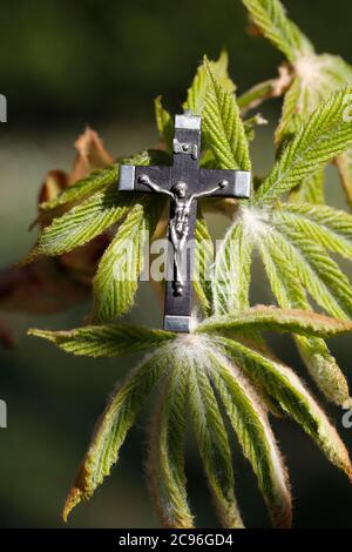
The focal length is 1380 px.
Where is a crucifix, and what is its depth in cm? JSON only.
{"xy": [184, 208], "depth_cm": 32.2}
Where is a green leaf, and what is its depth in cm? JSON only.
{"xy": [255, 438], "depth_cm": 31.1}
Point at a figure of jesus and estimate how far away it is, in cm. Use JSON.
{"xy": [180, 221], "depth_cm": 32.0}
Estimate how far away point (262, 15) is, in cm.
35.5
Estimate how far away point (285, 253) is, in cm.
31.9
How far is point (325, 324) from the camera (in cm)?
29.6
